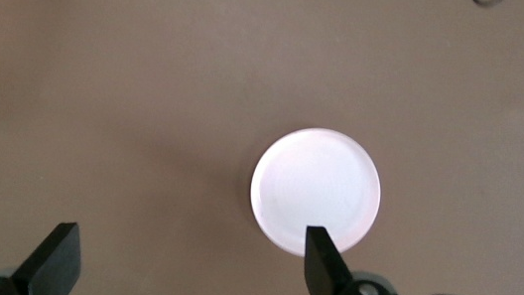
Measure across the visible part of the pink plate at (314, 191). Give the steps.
True span ≈ 18.8 cm
Edges: (250, 197), (379, 184)
Apparent span = √((379 − 250)² + (197 − 184)²) = 130 px
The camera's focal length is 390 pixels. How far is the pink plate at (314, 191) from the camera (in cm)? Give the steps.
Depth = focal length × true span / apparent span = 390 × 18.8 / 130 = 56.4 cm
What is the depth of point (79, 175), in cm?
58.3
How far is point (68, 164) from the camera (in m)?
0.583
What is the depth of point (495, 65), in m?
0.553
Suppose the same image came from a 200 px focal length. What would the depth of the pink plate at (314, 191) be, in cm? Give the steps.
Depth = focal length × true span / apparent span = 200 × 18.8 / 130 = 28.9 cm
